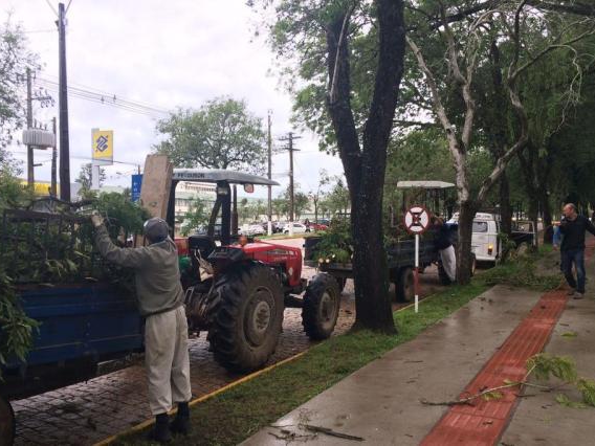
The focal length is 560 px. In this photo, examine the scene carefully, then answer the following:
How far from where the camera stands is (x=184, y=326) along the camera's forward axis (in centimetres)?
472

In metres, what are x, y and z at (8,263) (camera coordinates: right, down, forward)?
(-2.06, 0.29, 3.99)

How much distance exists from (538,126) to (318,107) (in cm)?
611

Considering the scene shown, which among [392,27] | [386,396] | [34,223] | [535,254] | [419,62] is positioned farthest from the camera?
[535,254]

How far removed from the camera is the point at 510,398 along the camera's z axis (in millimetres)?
5147

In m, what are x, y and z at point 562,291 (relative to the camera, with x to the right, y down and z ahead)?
(5.59, 1.45, 11.93)

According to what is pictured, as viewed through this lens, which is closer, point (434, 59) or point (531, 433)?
point (531, 433)

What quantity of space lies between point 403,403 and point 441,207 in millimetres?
16613

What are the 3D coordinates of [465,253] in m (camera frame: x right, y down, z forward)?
(3.91, 0.72, 13.12)

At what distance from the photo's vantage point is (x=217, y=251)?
677 cm

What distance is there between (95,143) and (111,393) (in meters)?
19.3

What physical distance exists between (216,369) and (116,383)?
115cm

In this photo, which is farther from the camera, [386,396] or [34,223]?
[386,396]

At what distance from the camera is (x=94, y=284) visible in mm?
4539

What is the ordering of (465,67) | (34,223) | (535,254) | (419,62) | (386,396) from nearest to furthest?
(34,223) → (386,396) → (419,62) → (465,67) → (535,254)

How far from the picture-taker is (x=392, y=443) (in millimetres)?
4186

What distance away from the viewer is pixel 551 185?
31713 millimetres

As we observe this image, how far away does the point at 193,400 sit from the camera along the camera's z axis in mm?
5541

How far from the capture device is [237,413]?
493cm

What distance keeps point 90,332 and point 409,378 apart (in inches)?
127

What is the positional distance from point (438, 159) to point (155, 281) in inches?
1424

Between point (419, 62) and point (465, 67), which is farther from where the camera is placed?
point (465, 67)

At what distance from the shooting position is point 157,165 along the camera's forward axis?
5939 mm
